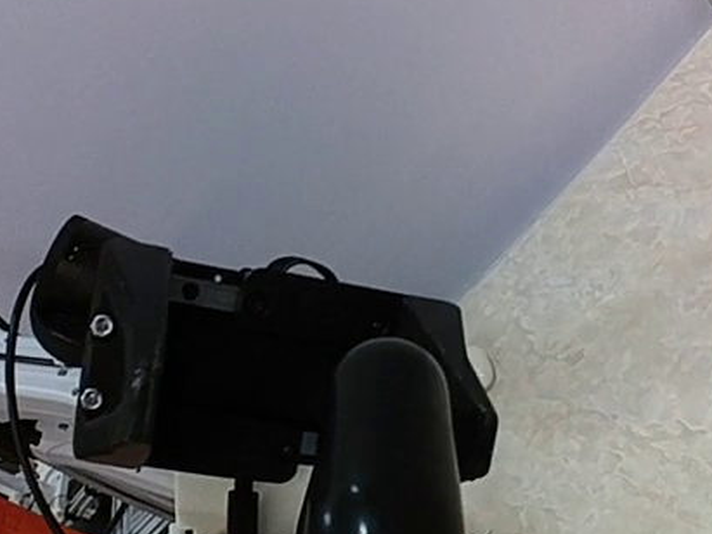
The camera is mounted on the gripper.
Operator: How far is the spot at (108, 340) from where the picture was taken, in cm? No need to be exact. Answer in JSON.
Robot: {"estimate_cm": 16}
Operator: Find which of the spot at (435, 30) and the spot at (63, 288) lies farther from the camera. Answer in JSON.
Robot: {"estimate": "spot at (435, 30)"}
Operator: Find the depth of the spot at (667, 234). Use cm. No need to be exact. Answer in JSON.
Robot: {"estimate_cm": 50}
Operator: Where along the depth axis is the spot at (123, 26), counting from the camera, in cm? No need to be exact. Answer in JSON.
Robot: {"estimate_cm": 49}
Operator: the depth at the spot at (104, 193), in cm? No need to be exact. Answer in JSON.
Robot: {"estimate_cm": 56}
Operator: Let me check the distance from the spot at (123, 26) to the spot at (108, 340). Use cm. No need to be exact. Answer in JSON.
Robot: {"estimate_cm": 44}
